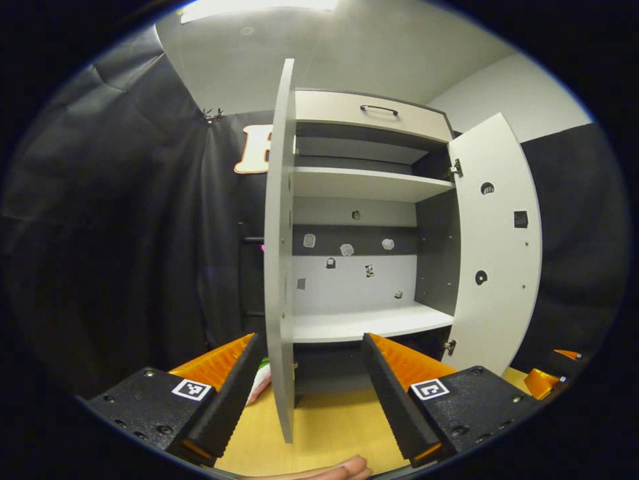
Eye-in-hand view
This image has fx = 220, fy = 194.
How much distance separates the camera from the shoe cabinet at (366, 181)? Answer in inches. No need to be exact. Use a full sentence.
Measured from the camera, the shoe cabinet at (366, 181) is 20 in away.
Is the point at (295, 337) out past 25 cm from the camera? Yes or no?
yes
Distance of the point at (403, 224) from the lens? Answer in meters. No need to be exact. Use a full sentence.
The point at (403, 224) lies at roughly 0.74 m from the camera.
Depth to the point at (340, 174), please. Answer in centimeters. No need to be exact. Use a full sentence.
The depth of the point at (340, 174) is 47 cm.
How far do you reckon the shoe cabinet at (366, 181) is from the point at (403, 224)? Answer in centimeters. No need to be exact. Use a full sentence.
The actual distance between the shoe cabinet at (366, 181) and the point at (403, 224) is close to 31 cm.
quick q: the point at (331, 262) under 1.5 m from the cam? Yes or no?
yes
